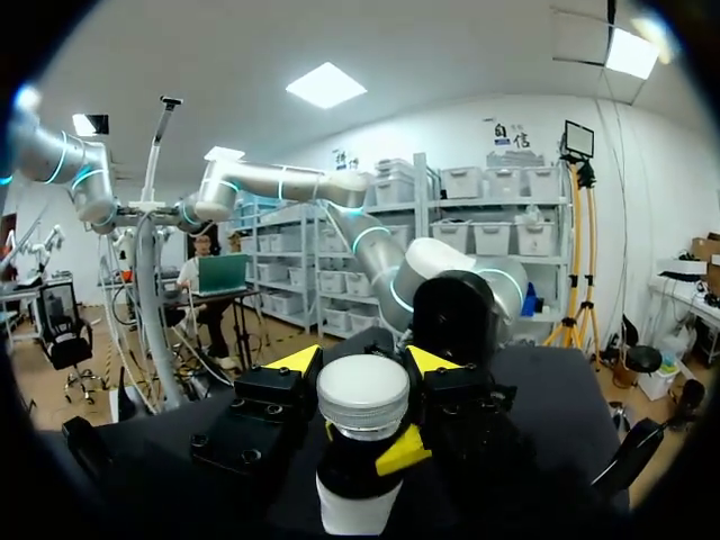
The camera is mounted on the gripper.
the spot at column 415, row 105 z-depth: 209 cm.
the spot at column 541, row 267 distance from viewpoint: 162 cm.
the spot at column 363, row 374 depth (from camera): 9 cm.
closer one (the spot at column 216, row 343, the spot at column 270, row 237): The spot at column 216, row 343.
distance camera to the spot at column 392, row 395: 8 cm.
spatial distance the spot at column 392, row 395 to the spot at column 415, row 105: 273 cm.
estimated depth of the spot at column 223, row 299: 124 cm.
